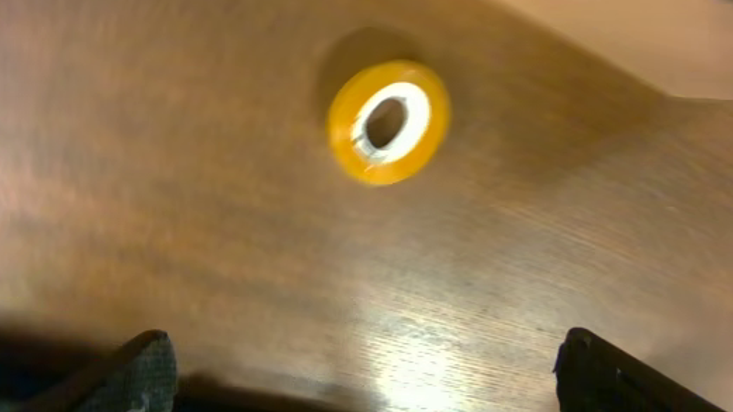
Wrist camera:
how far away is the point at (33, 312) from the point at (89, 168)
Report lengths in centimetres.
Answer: Approximately 7.8 centimetres
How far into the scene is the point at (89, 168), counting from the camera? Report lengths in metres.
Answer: Approximately 0.205 metres
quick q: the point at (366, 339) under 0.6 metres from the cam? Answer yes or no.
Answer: Yes
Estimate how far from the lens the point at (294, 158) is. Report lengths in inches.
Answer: Approximately 8.7 inches
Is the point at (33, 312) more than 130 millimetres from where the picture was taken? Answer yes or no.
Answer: Yes
